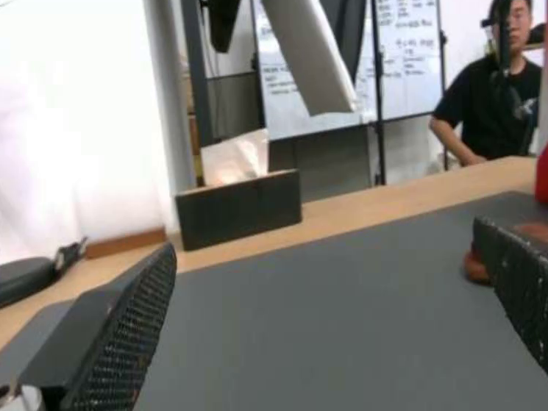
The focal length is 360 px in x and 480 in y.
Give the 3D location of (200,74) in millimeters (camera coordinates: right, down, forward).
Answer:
(-183, -247, 920)

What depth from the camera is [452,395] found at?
0.243m

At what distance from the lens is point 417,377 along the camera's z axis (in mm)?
262

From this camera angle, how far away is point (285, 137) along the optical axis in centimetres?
244.9

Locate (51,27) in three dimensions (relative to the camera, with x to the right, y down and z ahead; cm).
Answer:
(-43.8, -26.4, 73.4)

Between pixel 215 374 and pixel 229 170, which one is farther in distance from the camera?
pixel 229 170

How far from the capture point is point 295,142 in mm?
2673

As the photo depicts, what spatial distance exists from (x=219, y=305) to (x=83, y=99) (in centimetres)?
54.0

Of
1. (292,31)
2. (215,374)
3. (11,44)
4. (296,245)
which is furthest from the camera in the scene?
(292,31)

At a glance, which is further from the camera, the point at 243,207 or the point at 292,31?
the point at 292,31

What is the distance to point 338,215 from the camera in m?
0.674

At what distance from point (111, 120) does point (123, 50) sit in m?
0.116

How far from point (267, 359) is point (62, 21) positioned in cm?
70.2

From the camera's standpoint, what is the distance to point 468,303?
338 millimetres

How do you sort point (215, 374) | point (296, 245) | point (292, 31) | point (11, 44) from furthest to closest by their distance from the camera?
point (292, 31) > point (11, 44) > point (296, 245) > point (215, 374)

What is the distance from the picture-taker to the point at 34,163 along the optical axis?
0.773 metres

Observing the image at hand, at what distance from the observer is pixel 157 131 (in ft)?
2.548

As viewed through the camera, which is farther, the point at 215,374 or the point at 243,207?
the point at 243,207

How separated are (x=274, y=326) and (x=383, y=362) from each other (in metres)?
0.109

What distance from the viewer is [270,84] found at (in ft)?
7.643

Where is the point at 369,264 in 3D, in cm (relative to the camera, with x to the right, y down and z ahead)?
(12.0, 5.5, 44.5)

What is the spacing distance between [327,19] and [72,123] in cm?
67.4

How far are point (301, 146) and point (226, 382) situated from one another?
8.045 feet
